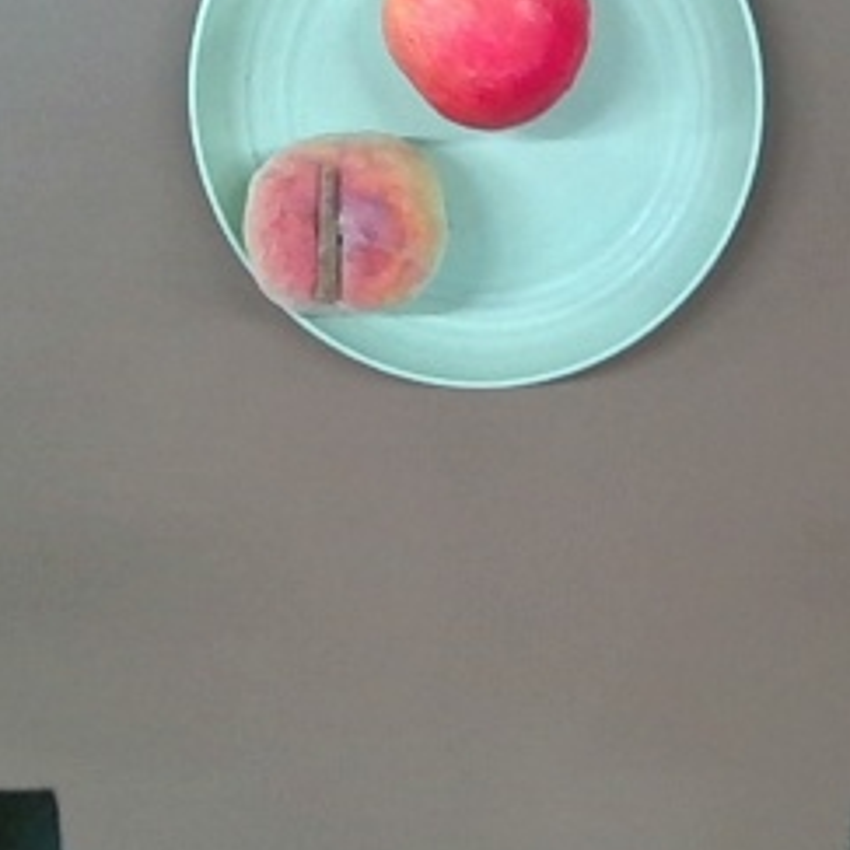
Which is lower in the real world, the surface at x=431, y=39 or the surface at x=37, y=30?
surface at x=37, y=30
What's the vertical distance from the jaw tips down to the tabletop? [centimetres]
40.6
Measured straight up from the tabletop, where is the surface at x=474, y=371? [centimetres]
1.9
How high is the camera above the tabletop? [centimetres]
55.1
